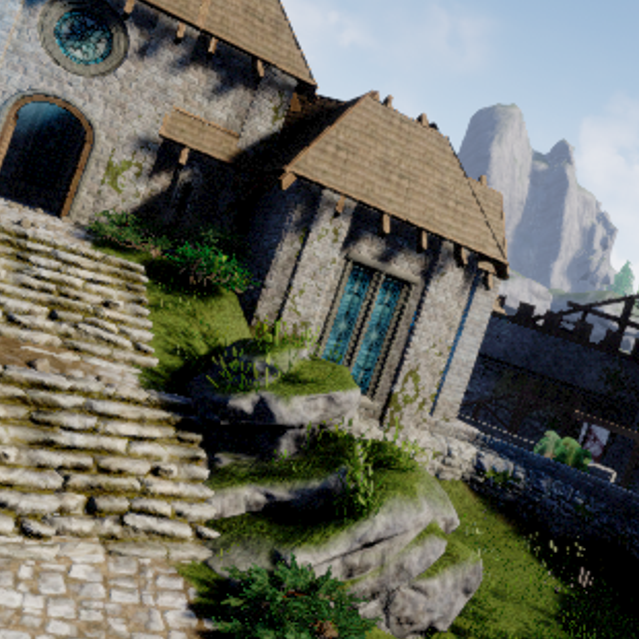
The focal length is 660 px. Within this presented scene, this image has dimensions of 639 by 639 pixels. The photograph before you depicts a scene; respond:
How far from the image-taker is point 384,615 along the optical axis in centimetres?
1115

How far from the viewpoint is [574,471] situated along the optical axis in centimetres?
1986

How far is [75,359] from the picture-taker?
12.4m

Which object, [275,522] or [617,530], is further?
[617,530]

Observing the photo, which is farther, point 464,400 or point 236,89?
point 464,400

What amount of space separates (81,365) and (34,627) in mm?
5310

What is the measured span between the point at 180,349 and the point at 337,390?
3.84m

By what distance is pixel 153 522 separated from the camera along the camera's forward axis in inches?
396

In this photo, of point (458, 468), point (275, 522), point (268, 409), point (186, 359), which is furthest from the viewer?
point (458, 468)

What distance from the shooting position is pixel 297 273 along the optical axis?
16898 millimetres

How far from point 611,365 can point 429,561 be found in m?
33.8

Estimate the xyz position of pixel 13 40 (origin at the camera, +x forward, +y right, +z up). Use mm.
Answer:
(16787, -7167, 6711)

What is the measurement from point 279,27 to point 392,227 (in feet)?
22.5

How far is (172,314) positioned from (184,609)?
7.53 m

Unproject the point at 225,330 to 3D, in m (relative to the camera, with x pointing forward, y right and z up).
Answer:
(15.87, -2.07, -0.25)

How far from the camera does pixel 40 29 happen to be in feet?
56.0

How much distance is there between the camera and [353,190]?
1689 cm

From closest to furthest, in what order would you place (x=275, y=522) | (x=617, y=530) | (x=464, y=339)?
1. (x=275, y=522)
2. (x=617, y=530)
3. (x=464, y=339)

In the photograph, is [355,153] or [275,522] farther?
[355,153]

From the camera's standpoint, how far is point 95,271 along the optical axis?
14749 millimetres

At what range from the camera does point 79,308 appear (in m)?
13.5

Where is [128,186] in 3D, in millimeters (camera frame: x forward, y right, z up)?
(18086, -4852, 3513)

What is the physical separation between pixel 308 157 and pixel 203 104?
157 inches
